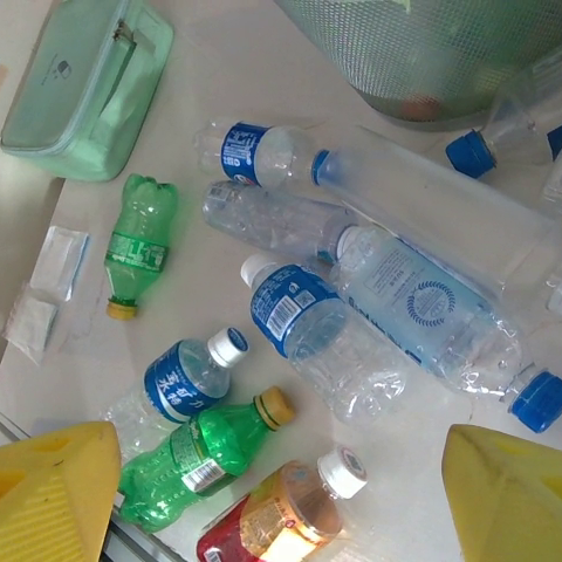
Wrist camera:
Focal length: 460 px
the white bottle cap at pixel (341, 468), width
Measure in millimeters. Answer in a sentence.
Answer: The real-world width of the white bottle cap at pixel (341, 468) is close to 28 mm.
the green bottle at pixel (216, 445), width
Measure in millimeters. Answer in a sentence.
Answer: The real-world width of the green bottle at pixel (216, 445) is close to 57 mm.
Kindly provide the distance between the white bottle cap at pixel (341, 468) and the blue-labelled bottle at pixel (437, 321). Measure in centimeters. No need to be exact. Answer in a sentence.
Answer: A straight line from the white bottle cap at pixel (341, 468) to the blue-labelled bottle at pixel (437, 321) would be 11 cm long.
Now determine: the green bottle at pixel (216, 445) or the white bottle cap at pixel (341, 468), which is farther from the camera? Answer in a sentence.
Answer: Comparing how far the green bottle at pixel (216, 445) and the white bottle cap at pixel (341, 468) are from the camera, the farther is the green bottle.
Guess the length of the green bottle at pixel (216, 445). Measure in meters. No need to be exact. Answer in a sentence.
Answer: Judging from the image, the green bottle at pixel (216, 445) is about 0.16 m long.
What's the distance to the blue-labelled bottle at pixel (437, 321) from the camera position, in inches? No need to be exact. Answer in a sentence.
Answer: The blue-labelled bottle at pixel (437, 321) appears at a camera distance of 11 in.
